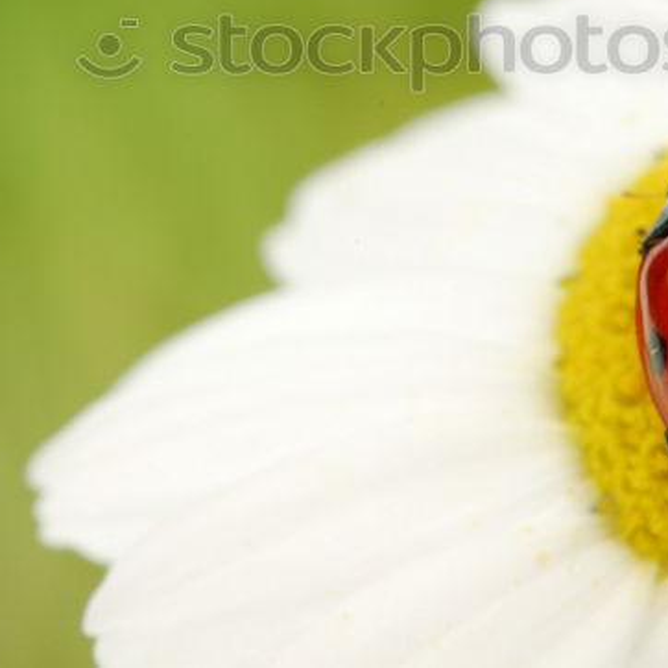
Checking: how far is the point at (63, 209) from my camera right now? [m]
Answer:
0.082
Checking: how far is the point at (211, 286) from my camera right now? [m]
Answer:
0.080
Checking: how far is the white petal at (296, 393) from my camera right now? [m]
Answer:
0.057
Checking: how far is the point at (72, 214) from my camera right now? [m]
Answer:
0.082
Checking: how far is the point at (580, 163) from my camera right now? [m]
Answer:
0.063
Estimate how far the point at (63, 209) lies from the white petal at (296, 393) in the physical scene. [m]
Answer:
0.026
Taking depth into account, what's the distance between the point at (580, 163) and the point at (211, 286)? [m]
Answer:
0.020
